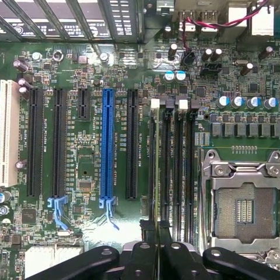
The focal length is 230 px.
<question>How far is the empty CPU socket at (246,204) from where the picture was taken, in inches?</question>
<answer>7.4 inches</answer>
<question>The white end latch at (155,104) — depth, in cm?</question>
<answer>17.8 centimeters</answer>
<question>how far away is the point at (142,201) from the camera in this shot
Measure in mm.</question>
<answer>193 millimeters</answer>
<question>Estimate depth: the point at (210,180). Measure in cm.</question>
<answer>19.1 centimeters</answer>
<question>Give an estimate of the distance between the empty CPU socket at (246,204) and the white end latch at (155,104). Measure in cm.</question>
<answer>11.3 centimeters</answer>
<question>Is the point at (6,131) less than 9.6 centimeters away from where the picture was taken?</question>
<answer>No</answer>
